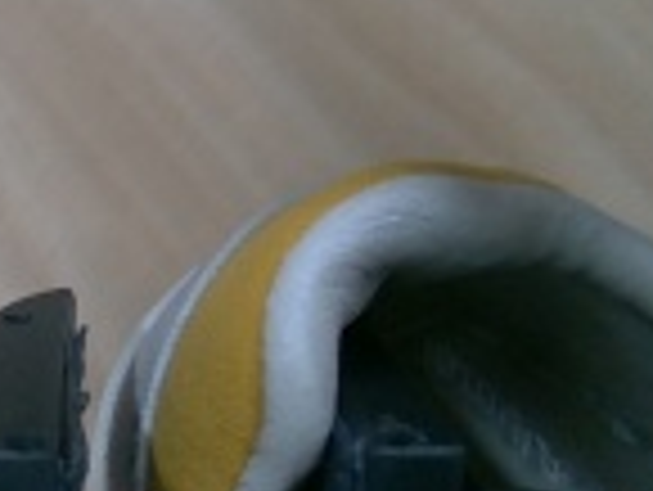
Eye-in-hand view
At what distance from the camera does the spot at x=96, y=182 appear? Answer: 15.0 centimeters.
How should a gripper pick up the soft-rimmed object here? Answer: Pinch its padded rim gently.
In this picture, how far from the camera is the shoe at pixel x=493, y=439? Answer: 12.0 centimeters.
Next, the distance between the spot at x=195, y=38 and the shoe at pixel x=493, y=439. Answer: 7.9 centimeters.
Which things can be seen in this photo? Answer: A yellow and white padded item that looks like a shoe, dark gripper fingers, and a pale wood-like surface.
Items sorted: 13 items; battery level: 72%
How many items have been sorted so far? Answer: So far, 13 items have been sorted.
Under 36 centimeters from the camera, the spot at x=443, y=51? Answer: Yep.
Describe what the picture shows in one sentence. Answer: A blurry close-up shows dark gripper fingers at the rim of what looks like a yellow and white shoe, resting on a light wood-like surface.
